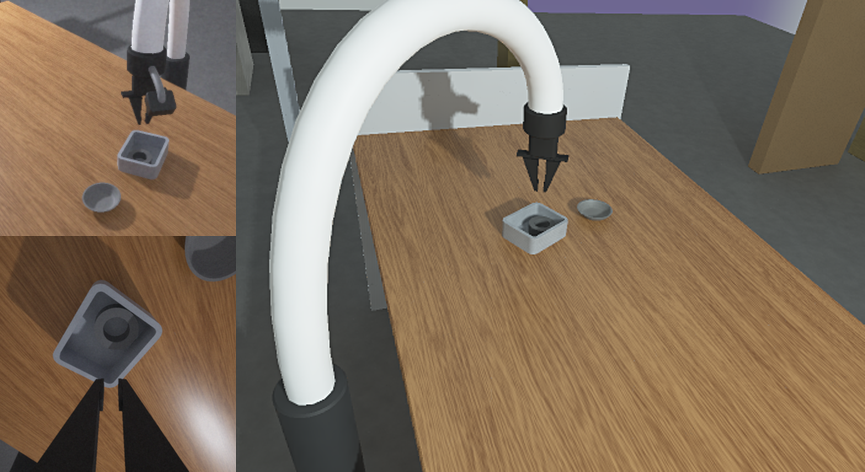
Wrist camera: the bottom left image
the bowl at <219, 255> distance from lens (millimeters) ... 174
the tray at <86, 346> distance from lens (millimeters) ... 219
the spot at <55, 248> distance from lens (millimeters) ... 164
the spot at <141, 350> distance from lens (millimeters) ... 190
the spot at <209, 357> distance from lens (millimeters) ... 246
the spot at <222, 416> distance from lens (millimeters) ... 319
